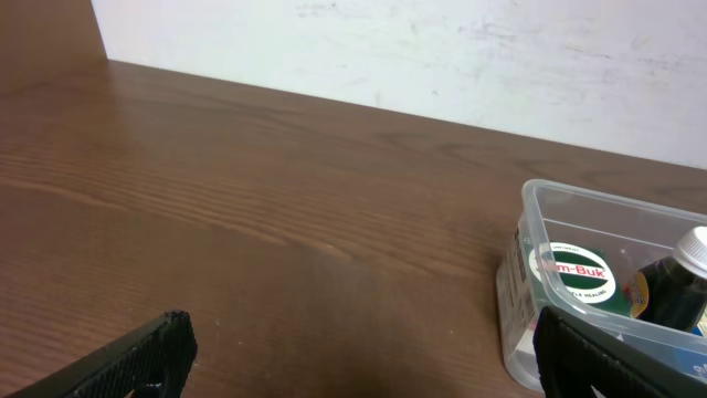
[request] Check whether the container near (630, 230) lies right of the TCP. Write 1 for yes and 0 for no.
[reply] 1
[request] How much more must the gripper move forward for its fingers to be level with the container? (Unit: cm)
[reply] 18.1 centimeters.
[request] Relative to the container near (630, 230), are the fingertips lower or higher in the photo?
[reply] Lower.
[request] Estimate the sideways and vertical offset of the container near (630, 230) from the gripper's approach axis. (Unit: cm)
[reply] 22.6 centimeters right / 7.9 centimeters down.
